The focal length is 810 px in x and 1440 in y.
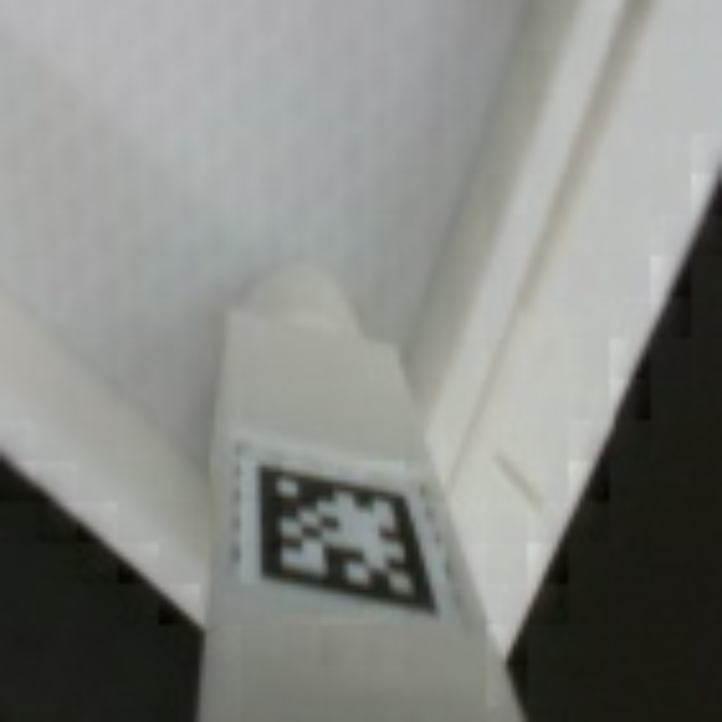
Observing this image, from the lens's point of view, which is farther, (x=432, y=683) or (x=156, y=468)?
(x=156, y=468)

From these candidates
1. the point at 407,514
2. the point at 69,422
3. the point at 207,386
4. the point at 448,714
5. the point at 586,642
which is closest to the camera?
the point at 448,714

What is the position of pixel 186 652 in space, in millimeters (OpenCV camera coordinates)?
(-41, 38, 186)

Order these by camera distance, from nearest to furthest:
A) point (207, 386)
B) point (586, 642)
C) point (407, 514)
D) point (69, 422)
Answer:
1. point (407, 514)
2. point (69, 422)
3. point (207, 386)
4. point (586, 642)

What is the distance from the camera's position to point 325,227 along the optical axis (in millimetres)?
173

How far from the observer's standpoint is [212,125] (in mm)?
167

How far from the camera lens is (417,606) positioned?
0.092 m

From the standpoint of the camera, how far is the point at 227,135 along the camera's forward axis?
16.7 cm

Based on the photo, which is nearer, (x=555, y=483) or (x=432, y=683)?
(x=432, y=683)

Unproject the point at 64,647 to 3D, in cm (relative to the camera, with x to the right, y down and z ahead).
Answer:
(-6.9, 3.7, 18.2)

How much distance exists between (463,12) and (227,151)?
51 millimetres

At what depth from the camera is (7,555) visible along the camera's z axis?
177mm

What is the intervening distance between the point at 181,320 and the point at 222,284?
10 millimetres

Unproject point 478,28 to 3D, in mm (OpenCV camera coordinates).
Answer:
(24, -39, 170)

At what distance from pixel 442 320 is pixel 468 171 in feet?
0.072

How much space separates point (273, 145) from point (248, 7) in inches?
0.65

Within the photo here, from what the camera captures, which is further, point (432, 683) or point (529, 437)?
point (529, 437)

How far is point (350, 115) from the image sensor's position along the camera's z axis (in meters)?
0.170

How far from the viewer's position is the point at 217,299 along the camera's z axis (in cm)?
17.3

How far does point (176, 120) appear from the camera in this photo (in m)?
0.165

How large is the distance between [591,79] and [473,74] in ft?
0.101

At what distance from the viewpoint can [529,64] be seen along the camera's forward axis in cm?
15.9

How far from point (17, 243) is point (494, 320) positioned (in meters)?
0.098
